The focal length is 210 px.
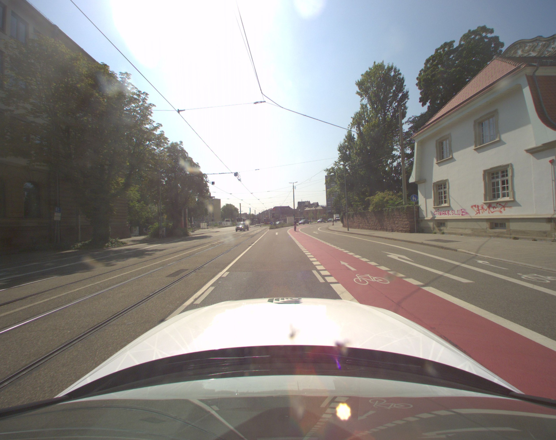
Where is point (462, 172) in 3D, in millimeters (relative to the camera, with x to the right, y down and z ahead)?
(11732, -2973, 13543)

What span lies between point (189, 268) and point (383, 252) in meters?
7.93

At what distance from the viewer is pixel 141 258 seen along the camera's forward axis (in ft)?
32.0

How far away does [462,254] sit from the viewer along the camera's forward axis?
8.32 m

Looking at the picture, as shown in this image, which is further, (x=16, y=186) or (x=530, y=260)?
(x=16, y=186)

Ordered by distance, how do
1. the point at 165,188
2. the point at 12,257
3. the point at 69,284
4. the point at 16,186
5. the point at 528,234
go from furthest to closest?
1. the point at 165,188
2. the point at 16,186
3. the point at 12,257
4. the point at 528,234
5. the point at 69,284

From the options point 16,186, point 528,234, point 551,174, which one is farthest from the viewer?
point 16,186

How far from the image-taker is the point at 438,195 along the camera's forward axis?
1577cm

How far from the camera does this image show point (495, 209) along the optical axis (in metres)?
11.6

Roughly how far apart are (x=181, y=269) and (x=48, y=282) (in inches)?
138

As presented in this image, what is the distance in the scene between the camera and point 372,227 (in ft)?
81.8

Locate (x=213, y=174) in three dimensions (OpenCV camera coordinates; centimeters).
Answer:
(-651, -410, 1966)

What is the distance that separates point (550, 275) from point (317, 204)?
53171 millimetres

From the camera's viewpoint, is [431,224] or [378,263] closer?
[378,263]

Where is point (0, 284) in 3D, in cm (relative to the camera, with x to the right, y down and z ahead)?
(-816, 187, 604)

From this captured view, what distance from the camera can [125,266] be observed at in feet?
26.7

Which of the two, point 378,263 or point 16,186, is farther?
point 16,186

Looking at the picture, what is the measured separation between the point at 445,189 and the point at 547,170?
5.91m

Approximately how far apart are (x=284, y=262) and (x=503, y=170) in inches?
512

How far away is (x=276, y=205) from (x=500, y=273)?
136 feet

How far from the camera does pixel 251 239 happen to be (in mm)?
18423

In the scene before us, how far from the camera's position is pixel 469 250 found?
8.77 meters

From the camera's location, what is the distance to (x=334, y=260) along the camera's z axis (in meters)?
7.87
